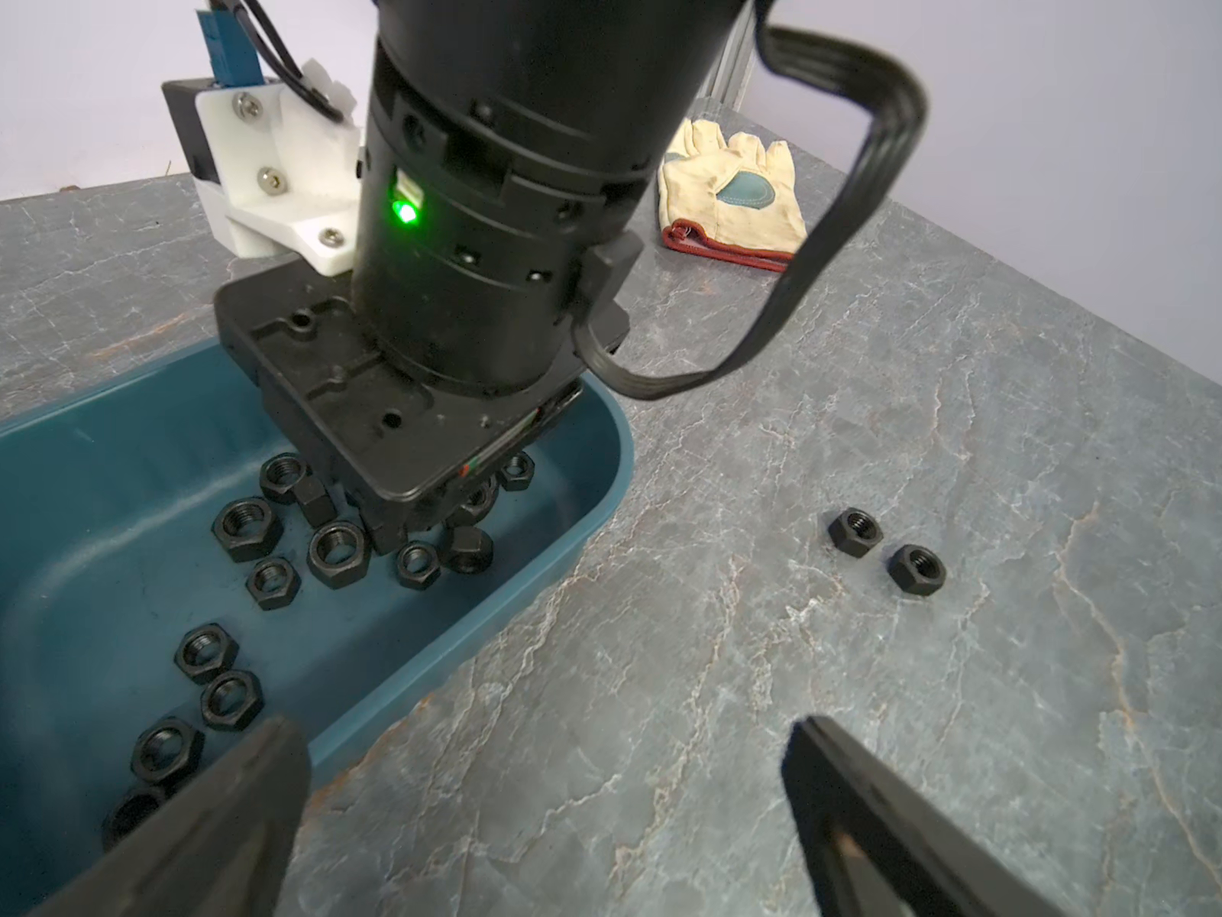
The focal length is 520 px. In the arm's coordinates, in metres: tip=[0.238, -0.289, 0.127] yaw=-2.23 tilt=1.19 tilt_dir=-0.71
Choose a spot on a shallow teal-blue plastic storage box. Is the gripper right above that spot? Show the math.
Shallow teal-blue plastic storage box: pixel (616, 476)
Going straight down, the gripper lands at: (500, 834)
Error right in the picture ≈ 0.036 m
Error up in the picture ≈ 0.097 m
Picture right, in the arm's axes = (cos(yaw), sin(yaw)) = (cos(-2.23), sin(-2.23)) = (-0.612, -0.790)
Picture up, in the arm's axes = (-sin(yaw), cos(yaw)) = (0.790, -0.612)
Move = error right · picture right + error up · picture up = 0.036 · (-0.612, -0.790) + 0.097 · (0.790, -0.612) = (0.055, -0.088) m
Target = tip + move = (0.238, -0.289) + (0.055, -0.088) = (0.293, -0.377) m
Length of the move = √(0.055² + (-0.088)²) = 0.104 m
Lined up (within 0.02 m)? 0.104 ≥ 0.02, so no
